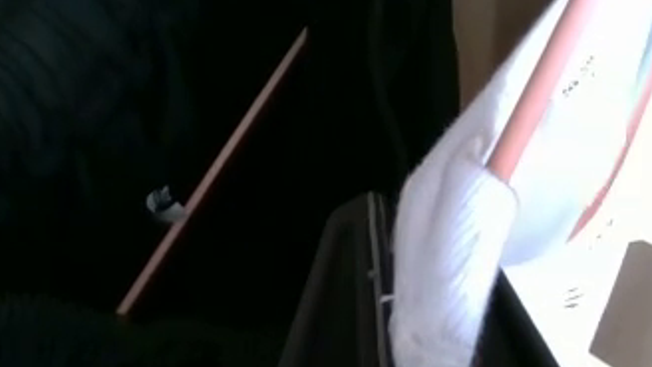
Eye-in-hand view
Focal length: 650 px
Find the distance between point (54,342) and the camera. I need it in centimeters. 15.9 cm.
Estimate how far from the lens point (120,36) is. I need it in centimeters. 21.8 cm.
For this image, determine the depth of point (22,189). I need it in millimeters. 195 mm.
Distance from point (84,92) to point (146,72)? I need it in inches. 1.1 in.
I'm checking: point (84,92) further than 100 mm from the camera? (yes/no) Yes.
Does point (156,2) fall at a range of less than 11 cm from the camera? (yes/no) No.
